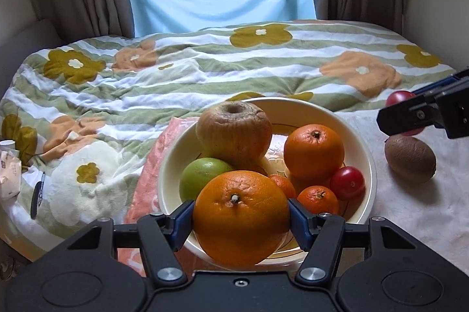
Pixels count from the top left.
The true width of the orange at (241, 211) is five centimetres.
Checking the orange at (241, 211) against the green apple at (201, 170), the farther from the camera turns out to be the green apple.
Of the cream bowl at (287, 115) and the kiwi at (409, 157), nearest the camera position is the kiwi.
Measured point to point, the orange at (241, 211) and the cream bowl at (287, 115) are eighteen centimetres apart.
